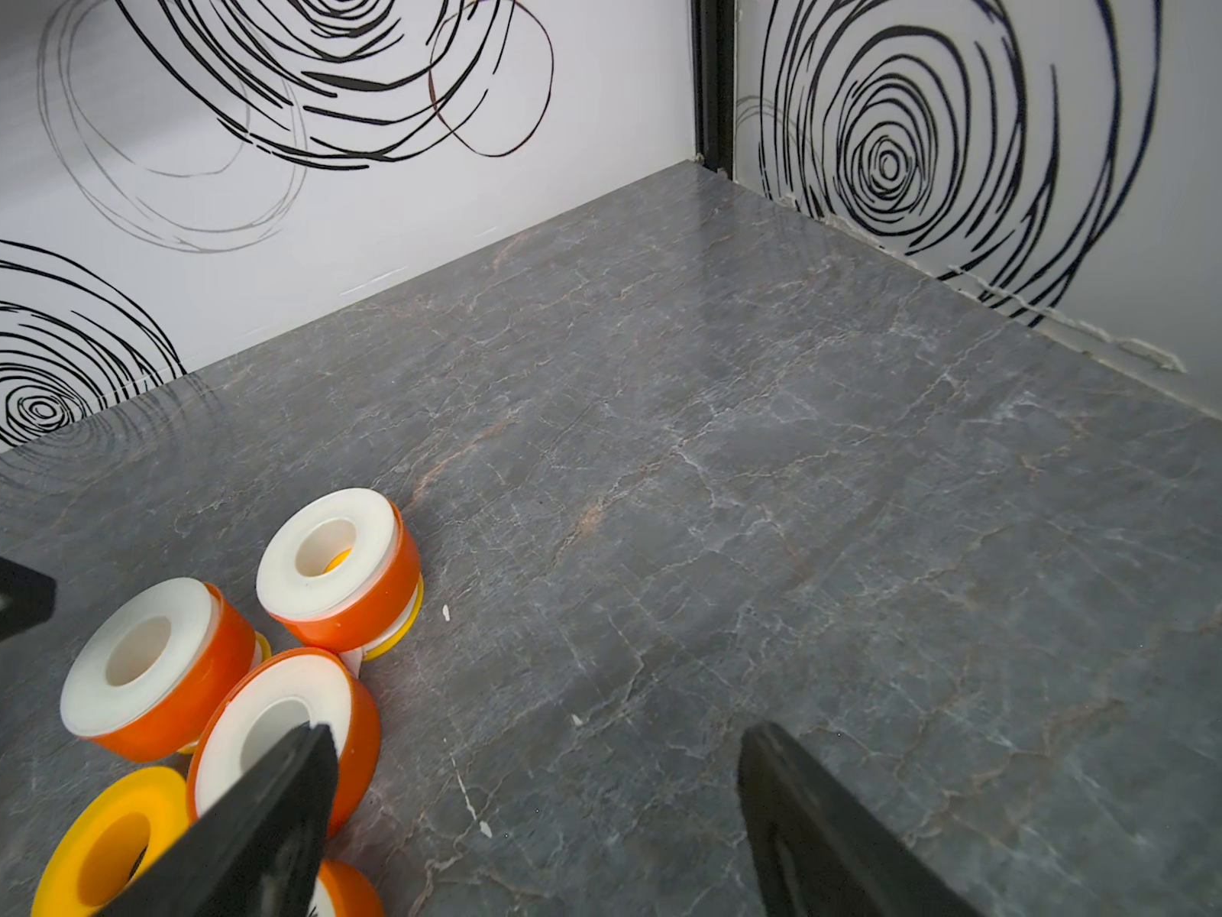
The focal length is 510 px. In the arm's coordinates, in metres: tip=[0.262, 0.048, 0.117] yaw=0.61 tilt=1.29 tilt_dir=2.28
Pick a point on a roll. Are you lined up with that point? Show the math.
Roll: pixel (166, 657)
Spot straight below the gripper: (642, 875)
Error right in the image ≈ -0.189 m
Error up in the image ≈ 0.070 m
Image right, in the arm's axes = (cos(yaw), sin(yaw)) = (cos(0.61), sin(0.61)) = (0.820, 0.573)
Image up, in the arm's axes = (-sin(yaw), cos(yaw)) = (-0.573, 0.820)
Move = error right × image right + error up × image up = -0.189 × (0.820, 0.573) + 0.070 × (-0.573, 0.820) = (-0.195, -0.051) m
New position = tip + move = (0.262, 0.048) + (-0.195, -0.051) = (0.067, -0.003) m
Length of the move = √((-0.195)² + (-0.051)²) = 0.202 m
Lined up (within 0.02 m)? 0.202 ≥ 0.02, so no
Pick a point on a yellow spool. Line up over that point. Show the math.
Yellow spool: pixel (130, 826)
Spot straight below the gripper: (642, 875)
Error right in the image ≈ -0.201 m
Error up in the image ≈ 0.018 m
Image right, in the arm's axes = (cos(yaw), sin(yaw)) = (cos(0.61), sin(0.61)) = (0.820, 0.573)
Image up, in the arm's axes = (-sin(yaw), cos(yaw)) = (-0.573, 0.820)
Move = error right × image right + error up × image up = -0.201 × (0.820, 0.573) + 0.018 × (-0.573, 0.820) = (-0.175, -0.100) m
New position = tip + move = (0.262, 0.048) + (-0.175, -0.100) = (0.087, -0.052) m
Length of the move = √((-0.175)² + (-0.100)²) = 0.202 m
Lined up before the move (within 0.02 m)? 0.202 ≥ 0.02, so no
